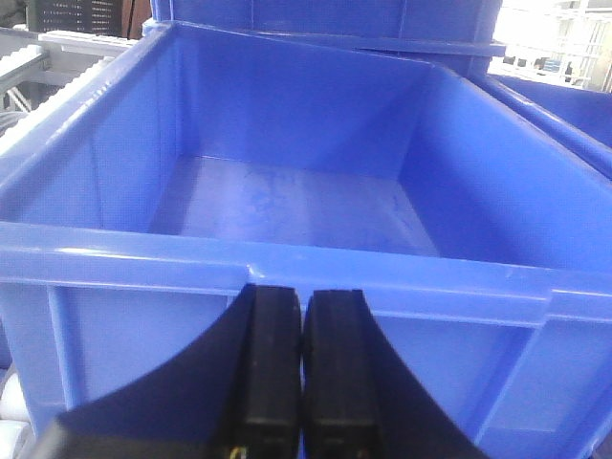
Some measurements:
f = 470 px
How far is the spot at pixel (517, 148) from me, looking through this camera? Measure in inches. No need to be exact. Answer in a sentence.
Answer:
The depth of the spot at pixel (517, 148) is 16 in.
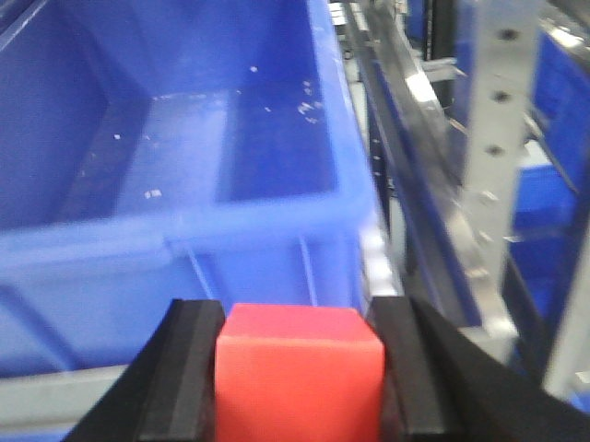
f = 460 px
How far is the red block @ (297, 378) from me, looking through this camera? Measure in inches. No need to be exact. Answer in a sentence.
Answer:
The depth of the red block @ (297, 378) is 3 in.
